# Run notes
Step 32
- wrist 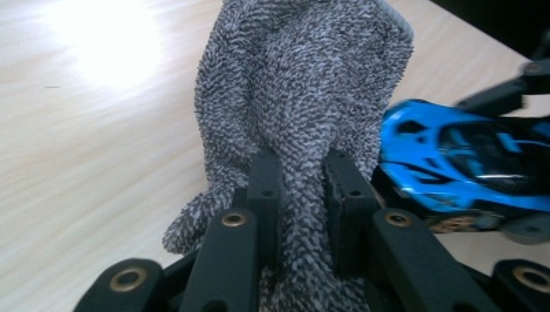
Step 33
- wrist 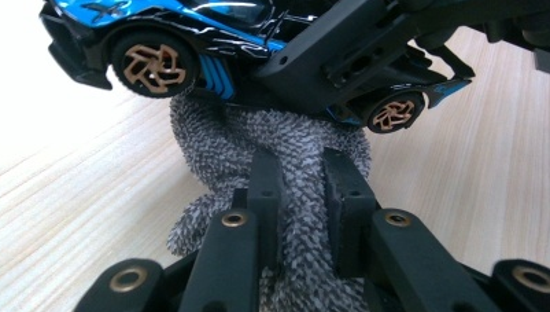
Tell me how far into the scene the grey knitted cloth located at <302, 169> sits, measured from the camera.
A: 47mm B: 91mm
B
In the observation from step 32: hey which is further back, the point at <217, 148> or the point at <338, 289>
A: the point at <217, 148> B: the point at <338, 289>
A
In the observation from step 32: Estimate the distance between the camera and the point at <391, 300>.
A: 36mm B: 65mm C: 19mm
B
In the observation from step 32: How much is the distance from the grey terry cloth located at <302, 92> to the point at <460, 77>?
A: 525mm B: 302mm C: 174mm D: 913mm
B
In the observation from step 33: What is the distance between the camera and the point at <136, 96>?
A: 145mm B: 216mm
B
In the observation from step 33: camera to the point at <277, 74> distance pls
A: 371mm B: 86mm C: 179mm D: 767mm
B
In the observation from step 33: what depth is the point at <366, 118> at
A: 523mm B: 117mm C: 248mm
B
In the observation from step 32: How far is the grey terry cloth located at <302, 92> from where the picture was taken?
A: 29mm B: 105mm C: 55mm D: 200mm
B
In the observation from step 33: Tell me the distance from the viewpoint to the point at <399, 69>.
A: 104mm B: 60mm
A
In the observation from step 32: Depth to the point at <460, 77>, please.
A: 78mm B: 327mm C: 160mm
B
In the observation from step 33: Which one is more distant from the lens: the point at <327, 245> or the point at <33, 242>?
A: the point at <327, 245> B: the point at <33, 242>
B
